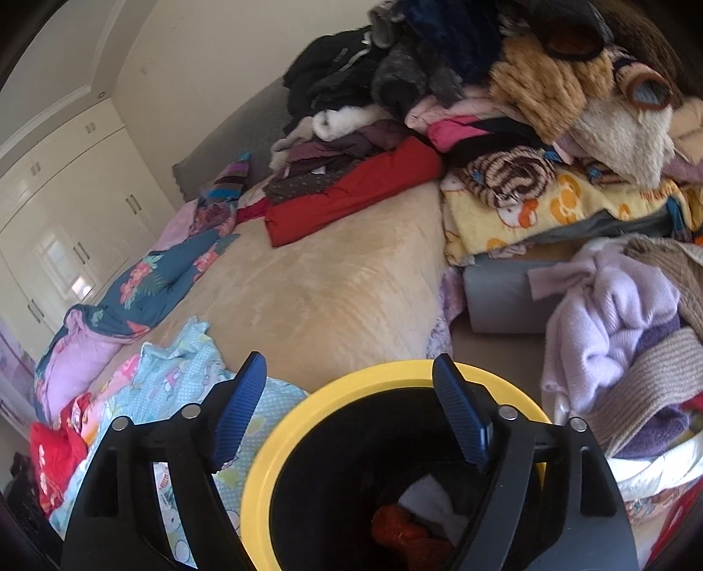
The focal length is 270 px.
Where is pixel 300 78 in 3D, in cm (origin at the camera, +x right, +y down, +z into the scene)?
(-17.6, -75.2, 73.8)

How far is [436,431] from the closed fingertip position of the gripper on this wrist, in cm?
19.9

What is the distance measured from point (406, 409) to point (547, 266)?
0.456 meters

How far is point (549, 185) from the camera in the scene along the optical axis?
414 mm

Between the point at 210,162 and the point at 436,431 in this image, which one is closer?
the point at 436,431

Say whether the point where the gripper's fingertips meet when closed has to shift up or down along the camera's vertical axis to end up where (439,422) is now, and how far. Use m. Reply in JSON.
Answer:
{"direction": "down", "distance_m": 0.105}

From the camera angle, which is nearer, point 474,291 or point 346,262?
point 346,262

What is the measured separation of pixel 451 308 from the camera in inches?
27.35

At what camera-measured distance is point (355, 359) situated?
37.1 cm

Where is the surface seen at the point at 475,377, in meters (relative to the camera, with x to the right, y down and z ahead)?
(0.101, 0.072, 0.193)

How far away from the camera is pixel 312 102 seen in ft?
2.478

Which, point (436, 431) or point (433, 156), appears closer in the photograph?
point (436, 431)

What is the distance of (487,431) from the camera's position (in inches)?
2.52

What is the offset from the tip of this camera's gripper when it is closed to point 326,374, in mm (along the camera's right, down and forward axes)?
(-32, 78, 216)

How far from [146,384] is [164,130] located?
252.9cm

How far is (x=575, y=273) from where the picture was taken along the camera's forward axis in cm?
37.0

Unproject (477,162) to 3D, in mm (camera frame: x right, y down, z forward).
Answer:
(267, -265, 476)

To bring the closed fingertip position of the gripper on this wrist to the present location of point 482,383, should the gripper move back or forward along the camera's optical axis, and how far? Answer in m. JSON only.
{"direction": "forward", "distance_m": 0.058}

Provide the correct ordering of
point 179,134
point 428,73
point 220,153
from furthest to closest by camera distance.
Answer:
point 179,134, point 220,153, point 428,73

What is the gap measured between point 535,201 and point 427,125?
0.307m

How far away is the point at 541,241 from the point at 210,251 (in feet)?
3.677

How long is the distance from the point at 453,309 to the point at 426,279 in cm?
20.2

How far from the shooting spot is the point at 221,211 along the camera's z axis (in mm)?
1170

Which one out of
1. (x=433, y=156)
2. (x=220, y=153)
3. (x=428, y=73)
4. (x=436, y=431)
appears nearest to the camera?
(x=436, y=431)

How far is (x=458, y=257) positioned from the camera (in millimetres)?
607

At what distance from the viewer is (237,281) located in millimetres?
688

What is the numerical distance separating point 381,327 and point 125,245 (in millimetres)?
2959
